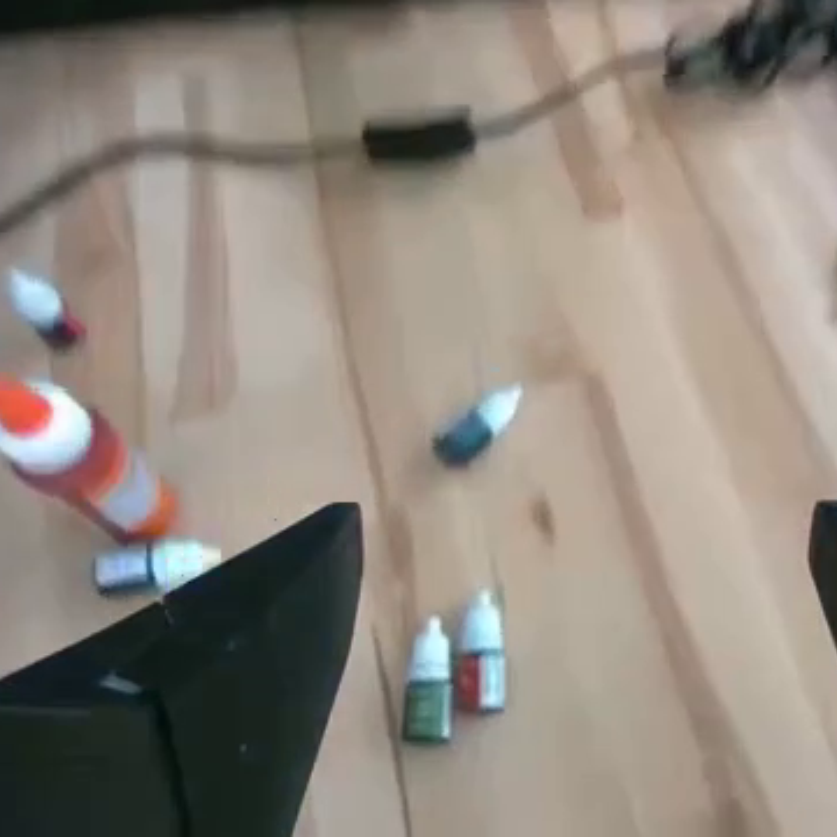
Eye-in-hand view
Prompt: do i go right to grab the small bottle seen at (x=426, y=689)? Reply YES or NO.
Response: NO.

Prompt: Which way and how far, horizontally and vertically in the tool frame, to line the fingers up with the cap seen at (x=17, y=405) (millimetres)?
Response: Left 176 millimetres, down 26 millimetres.

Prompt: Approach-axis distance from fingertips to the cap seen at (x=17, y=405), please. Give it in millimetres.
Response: Approximately 131 millimetres.

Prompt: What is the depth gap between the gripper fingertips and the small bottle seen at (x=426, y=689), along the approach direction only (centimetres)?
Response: Approximately 15.0 centimetres.

